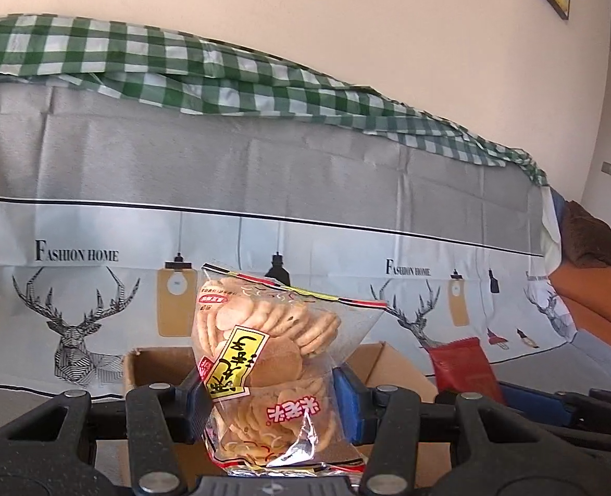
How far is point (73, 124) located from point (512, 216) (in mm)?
1106

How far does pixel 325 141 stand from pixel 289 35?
0.842 feet

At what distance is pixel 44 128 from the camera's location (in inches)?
17.13

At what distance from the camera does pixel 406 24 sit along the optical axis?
0.843 metres

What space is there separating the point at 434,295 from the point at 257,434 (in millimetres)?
755

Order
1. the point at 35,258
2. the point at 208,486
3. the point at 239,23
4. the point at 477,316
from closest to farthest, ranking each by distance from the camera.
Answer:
the point at 208,486 → the point at 35,258 → the point at 239,23 → the point at 477,316

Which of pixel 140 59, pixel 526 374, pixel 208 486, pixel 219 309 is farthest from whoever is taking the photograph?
pixel 526 374

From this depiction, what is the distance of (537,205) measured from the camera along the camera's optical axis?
3.734 ft

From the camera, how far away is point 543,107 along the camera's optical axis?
1.257 m

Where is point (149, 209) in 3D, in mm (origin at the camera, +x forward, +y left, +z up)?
(532, 226, 59)

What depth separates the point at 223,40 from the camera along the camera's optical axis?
25.63 inches

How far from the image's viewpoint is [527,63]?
1138 millimetres

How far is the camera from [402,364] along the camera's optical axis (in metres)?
0.397

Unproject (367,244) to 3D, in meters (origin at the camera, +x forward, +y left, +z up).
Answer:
(0.739, -0.119, 0.008)

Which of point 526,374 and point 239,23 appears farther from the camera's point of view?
point 526,374

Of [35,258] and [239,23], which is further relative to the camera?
[239,23]

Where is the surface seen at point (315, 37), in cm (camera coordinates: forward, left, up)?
(73.9, -2.8, 45.0)

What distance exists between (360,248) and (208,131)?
351mm

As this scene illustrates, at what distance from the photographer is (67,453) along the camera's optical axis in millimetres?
57

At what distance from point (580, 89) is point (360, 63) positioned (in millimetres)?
1416

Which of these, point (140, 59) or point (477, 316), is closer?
point (140, 59)

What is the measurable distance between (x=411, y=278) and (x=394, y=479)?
29.98 inches

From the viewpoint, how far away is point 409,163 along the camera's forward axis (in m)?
0.789
